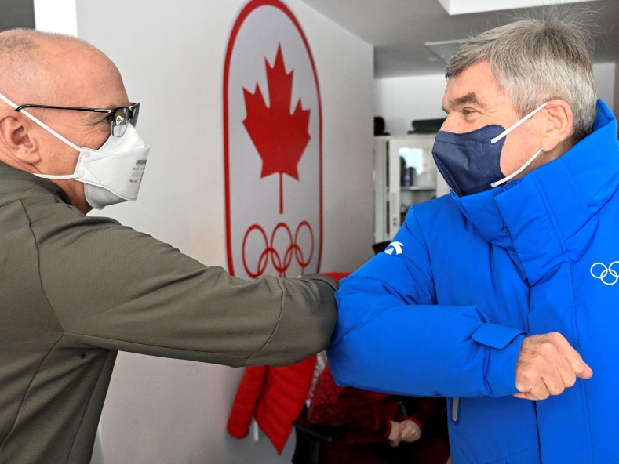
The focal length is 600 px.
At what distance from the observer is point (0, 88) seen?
3.53ft

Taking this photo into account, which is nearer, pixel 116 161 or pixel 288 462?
pixel 116 161

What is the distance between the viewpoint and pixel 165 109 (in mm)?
2195

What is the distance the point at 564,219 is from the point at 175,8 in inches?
67.5

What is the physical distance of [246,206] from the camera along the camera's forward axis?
9.25 ft

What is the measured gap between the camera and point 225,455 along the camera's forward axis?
2.70 meters

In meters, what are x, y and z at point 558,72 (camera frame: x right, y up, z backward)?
(0.48, 0.31, -1.18)

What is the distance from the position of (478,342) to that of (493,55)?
57 centimetres

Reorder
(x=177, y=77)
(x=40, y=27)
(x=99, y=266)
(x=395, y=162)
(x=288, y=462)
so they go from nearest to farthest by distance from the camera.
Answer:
(x=99, y=266), (x=40, y=27), (x=177, y=77), (x=288, y=462), (x=395, y=162)

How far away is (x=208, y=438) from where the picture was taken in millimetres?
2564

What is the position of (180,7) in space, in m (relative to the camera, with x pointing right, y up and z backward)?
(-0.49, 0.85, -2.28)

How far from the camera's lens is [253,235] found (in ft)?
9.45

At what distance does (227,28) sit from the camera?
2.60m

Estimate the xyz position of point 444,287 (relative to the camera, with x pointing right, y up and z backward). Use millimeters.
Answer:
(273, -112, -1226)

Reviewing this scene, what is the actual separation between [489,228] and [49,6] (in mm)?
1461

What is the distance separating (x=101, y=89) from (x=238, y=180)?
161 centimetres

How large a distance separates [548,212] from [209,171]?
5.43 feet

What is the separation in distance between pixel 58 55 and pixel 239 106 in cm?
166

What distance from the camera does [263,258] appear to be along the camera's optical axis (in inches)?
117

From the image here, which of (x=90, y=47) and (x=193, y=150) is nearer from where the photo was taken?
(x=90, y=47)

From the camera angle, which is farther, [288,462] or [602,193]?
[288,462]

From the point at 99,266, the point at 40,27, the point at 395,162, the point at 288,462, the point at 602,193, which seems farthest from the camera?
the point at 395,162

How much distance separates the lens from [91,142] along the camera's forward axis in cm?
116
